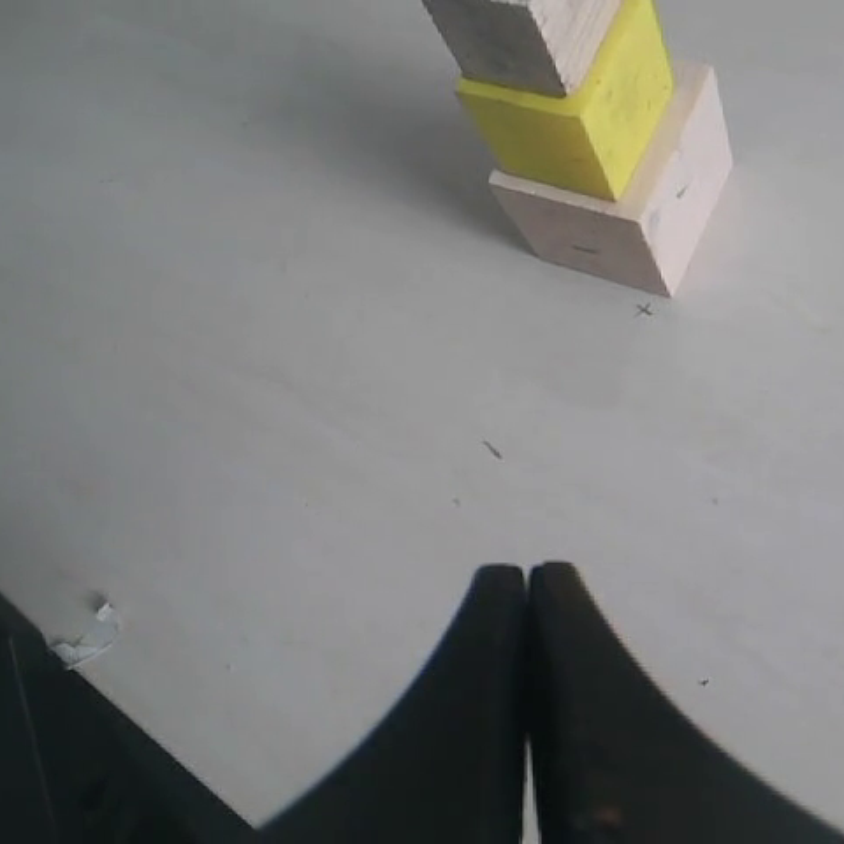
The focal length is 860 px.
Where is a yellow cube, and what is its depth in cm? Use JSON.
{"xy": [582, 141], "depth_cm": 34.0}
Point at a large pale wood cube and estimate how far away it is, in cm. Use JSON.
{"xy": [637, 241], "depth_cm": 39.3}
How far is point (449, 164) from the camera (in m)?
0.525
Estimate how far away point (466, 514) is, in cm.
44.5
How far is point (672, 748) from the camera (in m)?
0.073
